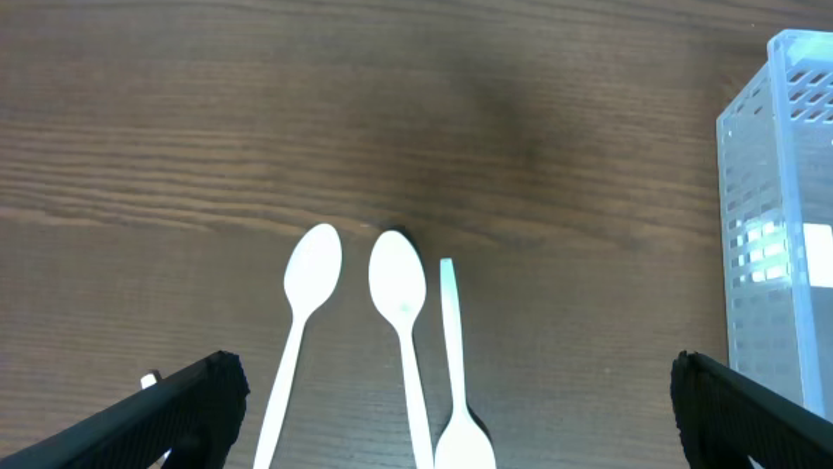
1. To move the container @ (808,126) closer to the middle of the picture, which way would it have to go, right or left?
left
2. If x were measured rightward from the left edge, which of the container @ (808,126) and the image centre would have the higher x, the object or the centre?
the object
